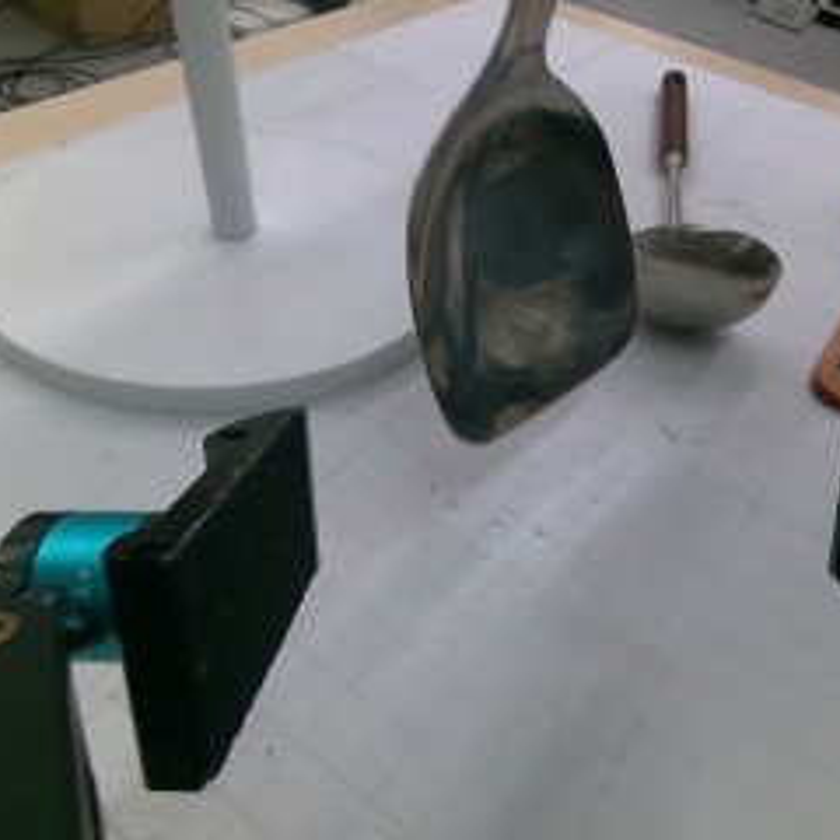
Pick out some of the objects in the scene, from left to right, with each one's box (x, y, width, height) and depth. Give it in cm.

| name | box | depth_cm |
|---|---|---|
| metal ladle | [410, 0, 227, 441] | 19.8 |
| metal ladle | [634, 70, 146, 262] | 30.1 |

